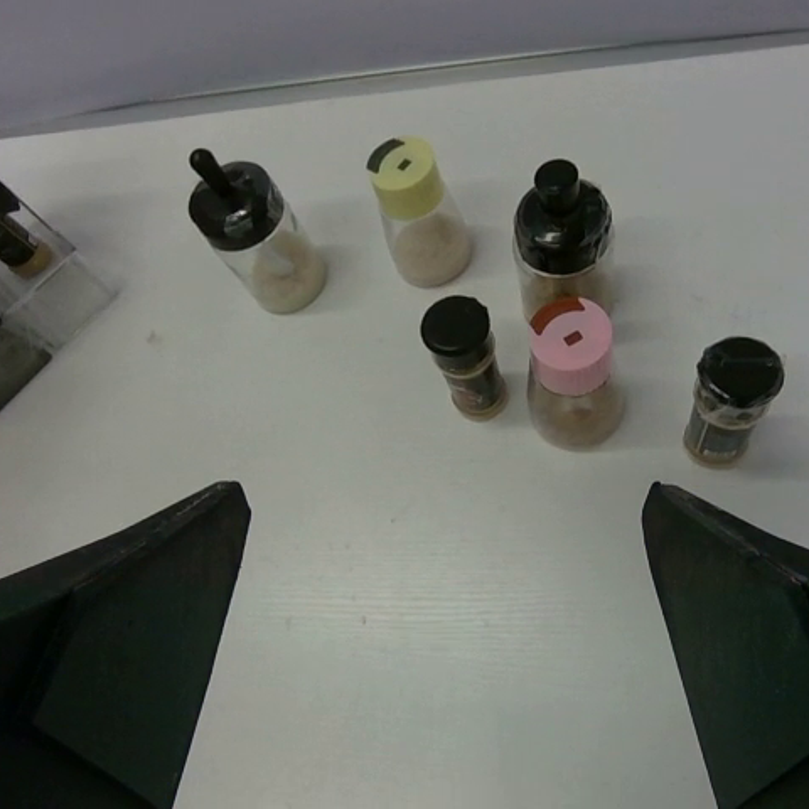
[request] Jaw opening for the rounder black-capped jar at x=455, y=327? Roughly is fine. Say it as you would aloud.
[reply] Thirty-five millimetres.
[request] What's the 3D distance the rounder black-capped jar at x=455, y=327 to the rounder black-capped bottle at x=565, y=235? Roughly is fine. Say it as you would aloud.
[reply] Eighty-four millimetres.
[request] Could you estimate how far the rounder black-capped jar at x=455, y=327 is from the camera? Roughly is fine. Say it as you would aloud.
[reply] Three hundred eighty-one millimetres.
